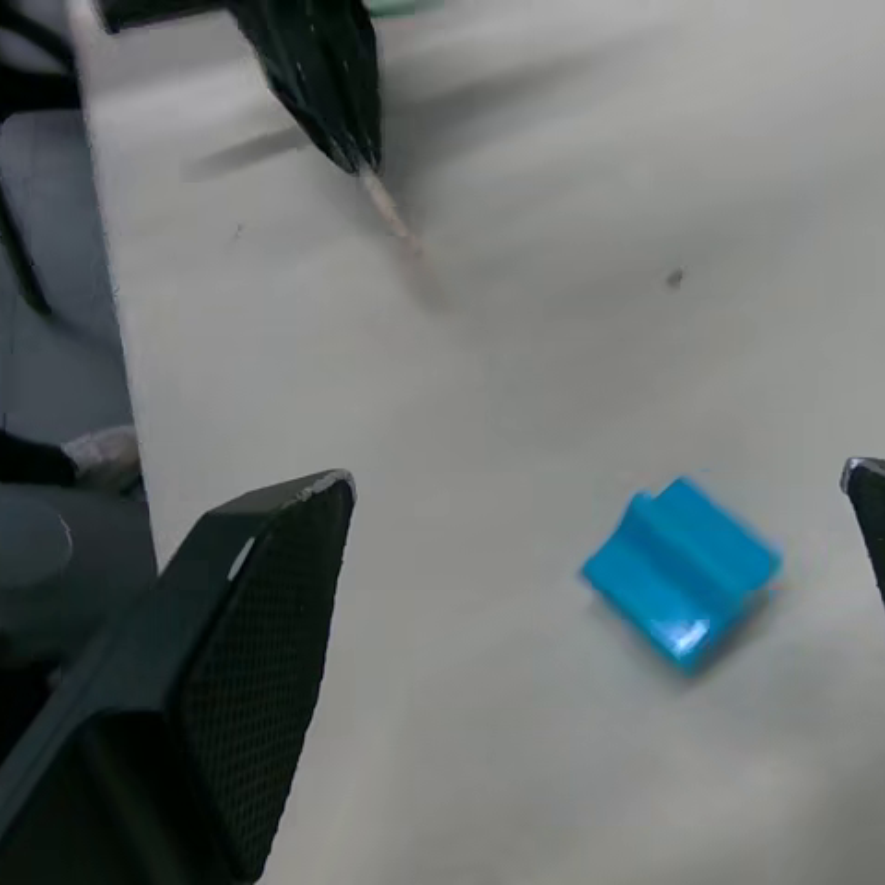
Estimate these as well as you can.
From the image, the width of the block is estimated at 32 millimetres.
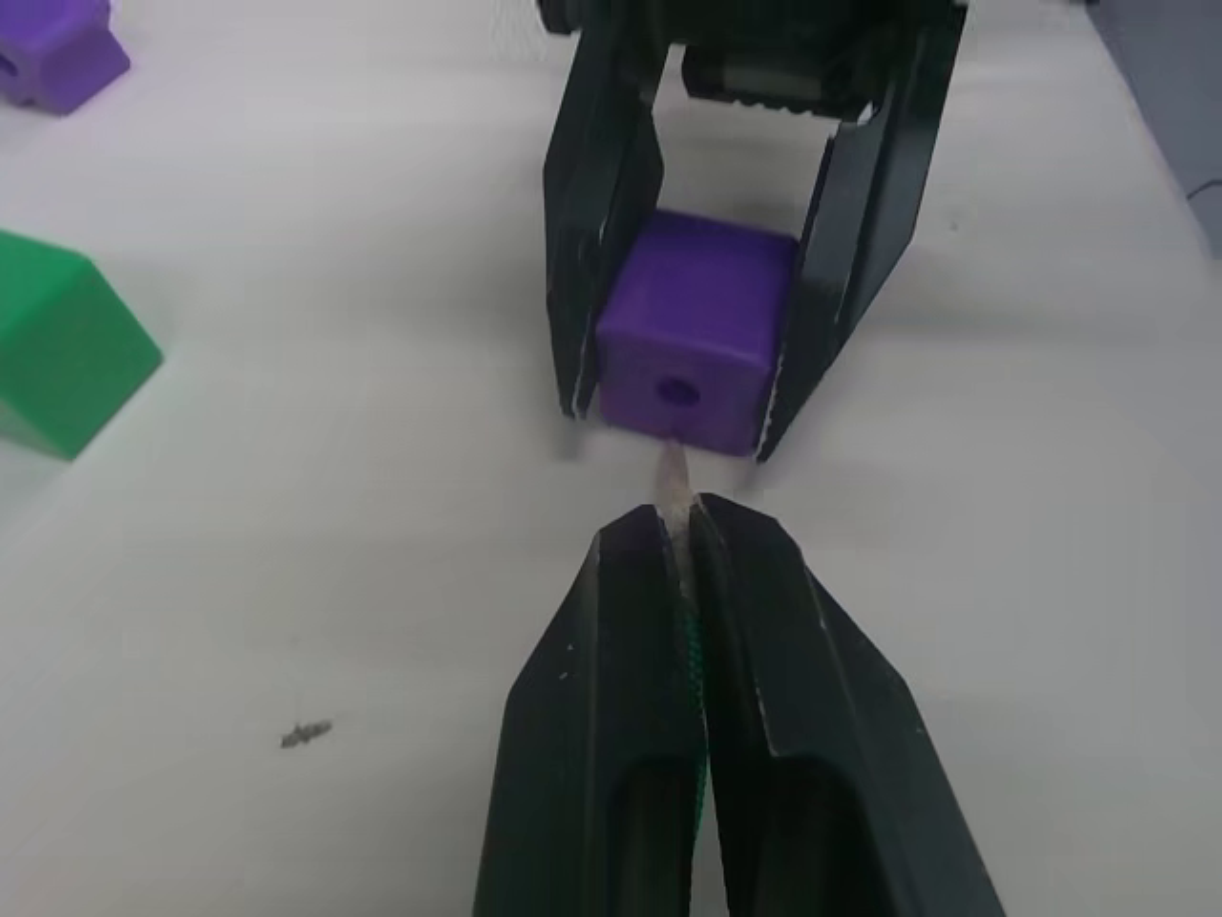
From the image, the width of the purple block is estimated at 30 millimetres.
